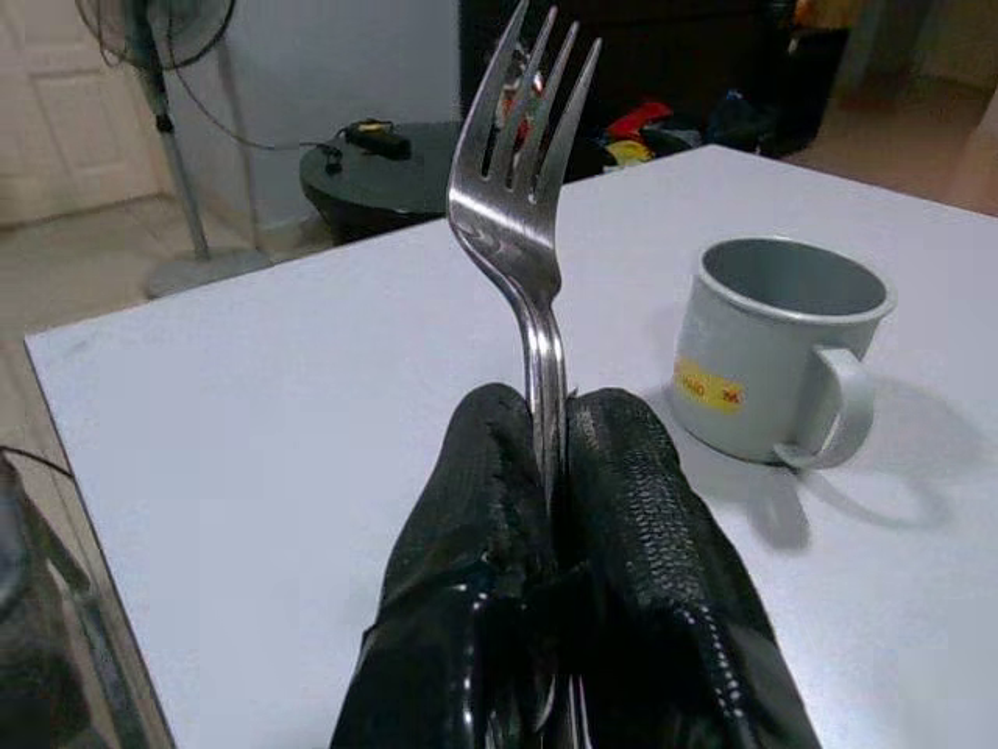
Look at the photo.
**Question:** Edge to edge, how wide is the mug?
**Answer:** 82 mm

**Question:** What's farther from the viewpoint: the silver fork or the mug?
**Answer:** the mug

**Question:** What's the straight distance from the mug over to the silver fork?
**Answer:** 181 mm

